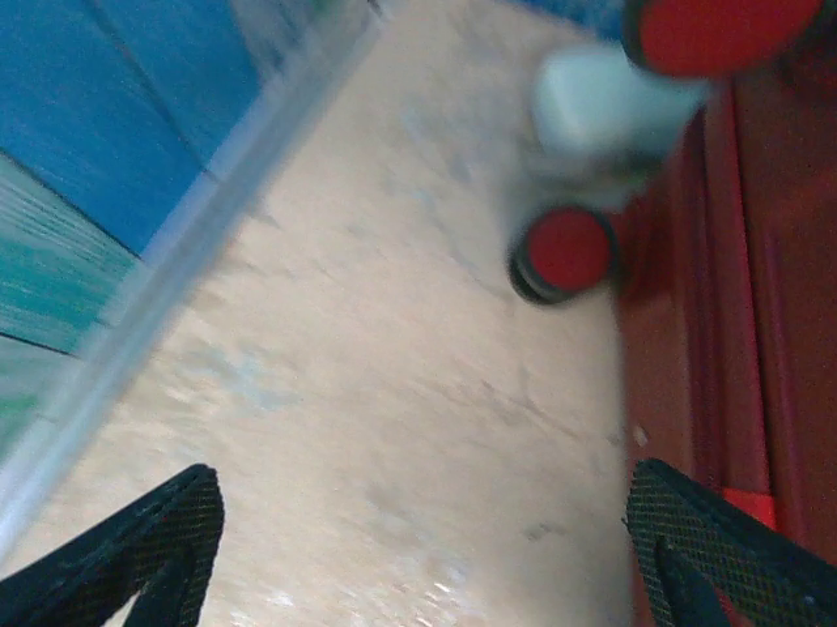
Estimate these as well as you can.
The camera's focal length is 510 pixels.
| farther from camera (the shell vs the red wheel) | the red wheel |
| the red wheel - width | 6.7 cm |
